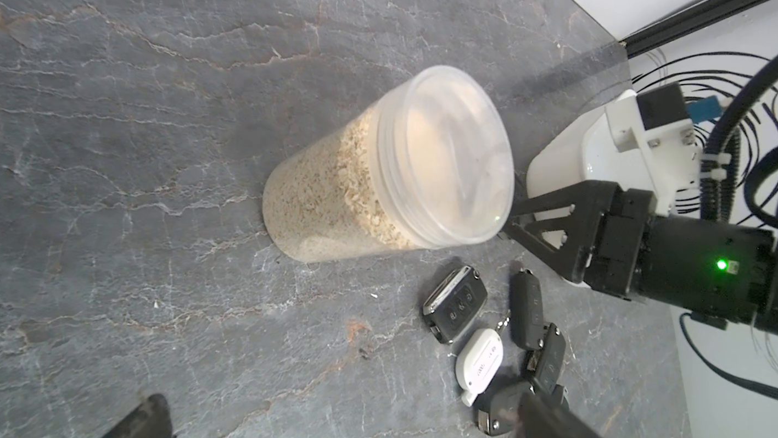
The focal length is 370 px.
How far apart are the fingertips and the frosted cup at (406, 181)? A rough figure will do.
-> 7 centimeters
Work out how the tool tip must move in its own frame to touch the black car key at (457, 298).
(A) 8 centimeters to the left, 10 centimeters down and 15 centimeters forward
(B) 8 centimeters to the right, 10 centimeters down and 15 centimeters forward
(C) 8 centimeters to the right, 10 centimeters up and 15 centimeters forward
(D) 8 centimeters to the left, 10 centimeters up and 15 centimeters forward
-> (B)
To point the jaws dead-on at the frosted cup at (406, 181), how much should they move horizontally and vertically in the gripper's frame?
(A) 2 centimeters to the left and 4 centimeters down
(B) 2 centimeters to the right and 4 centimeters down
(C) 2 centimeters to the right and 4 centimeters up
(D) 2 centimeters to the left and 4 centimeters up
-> (C)
